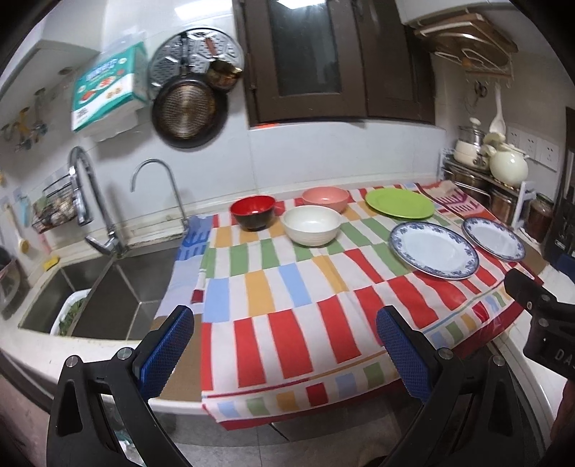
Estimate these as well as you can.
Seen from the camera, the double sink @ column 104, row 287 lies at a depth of 49.1 centimeters.
